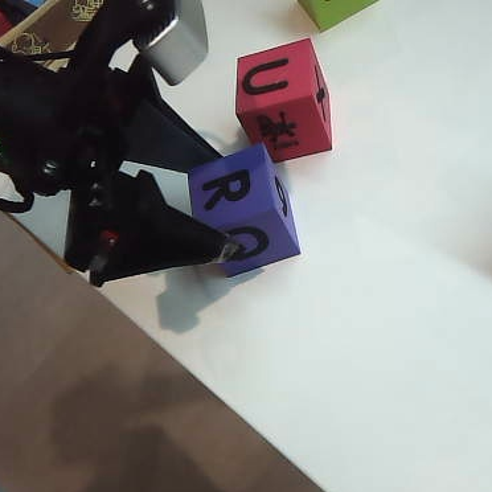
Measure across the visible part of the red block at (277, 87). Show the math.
Physical size ≈ 6.9 cm
Edge pixels: (267, 51), (298, 156)
Size in the image = sqrt((298 - 267)^2 + (156 - 51)^2) = 109 px
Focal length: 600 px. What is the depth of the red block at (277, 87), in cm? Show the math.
Depth = focal length * physical size / size in the image = 600 * 6.9 / 109 = 38.0 cm
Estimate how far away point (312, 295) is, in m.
0.36
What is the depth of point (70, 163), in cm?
29.7
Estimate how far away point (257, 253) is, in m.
0.37
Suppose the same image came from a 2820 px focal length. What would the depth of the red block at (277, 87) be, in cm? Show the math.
Depth = focal length * physical size / size in the image = 2820 * 6.9 / 109 = 178.5 cm
